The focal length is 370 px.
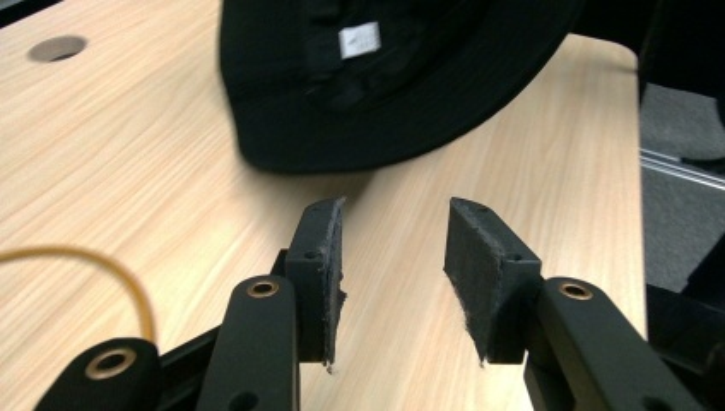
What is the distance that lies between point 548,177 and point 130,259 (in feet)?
0.92

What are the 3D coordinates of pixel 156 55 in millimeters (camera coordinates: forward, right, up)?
(349, -196, 142)

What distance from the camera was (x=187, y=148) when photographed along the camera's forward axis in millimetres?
274

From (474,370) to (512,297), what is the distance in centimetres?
12.8

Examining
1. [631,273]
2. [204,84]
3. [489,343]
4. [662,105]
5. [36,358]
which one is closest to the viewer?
[489,343]

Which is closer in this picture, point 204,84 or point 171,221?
point 171,221

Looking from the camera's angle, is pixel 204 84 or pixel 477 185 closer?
pixel 477 185

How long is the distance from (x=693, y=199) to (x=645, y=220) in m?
0.21

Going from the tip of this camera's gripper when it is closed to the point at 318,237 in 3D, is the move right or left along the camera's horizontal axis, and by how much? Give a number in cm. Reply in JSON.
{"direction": "left", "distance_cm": 1.9}

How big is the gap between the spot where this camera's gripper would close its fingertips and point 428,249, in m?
0.12

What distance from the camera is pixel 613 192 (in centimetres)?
25.9

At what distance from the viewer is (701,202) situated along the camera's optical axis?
3.809 feet

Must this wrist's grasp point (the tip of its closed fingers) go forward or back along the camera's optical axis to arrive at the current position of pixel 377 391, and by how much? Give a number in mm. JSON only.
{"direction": "forward", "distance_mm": 64}

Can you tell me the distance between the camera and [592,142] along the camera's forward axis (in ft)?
0.95

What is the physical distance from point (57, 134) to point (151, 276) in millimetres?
162

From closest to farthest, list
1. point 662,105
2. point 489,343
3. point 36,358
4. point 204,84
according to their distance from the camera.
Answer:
point 489,343
point 36,358
point 204,84
point 662,105

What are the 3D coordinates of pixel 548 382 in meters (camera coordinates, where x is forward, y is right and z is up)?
(0.068, 0.034, -0.033)

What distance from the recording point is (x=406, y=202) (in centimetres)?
24.8

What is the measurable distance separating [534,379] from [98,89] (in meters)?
0.38

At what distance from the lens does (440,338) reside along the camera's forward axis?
194 millimetres

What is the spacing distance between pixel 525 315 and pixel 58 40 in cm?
47.5

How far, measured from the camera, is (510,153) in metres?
0.28

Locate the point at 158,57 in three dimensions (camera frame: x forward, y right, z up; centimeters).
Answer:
(34.7, -19.3, 14.0)

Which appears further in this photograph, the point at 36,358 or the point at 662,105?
the point at 662,105

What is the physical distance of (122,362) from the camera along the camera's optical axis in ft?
0.18

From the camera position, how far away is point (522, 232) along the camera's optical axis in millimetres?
235

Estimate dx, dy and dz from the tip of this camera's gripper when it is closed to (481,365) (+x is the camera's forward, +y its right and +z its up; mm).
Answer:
(72, 50, -73)
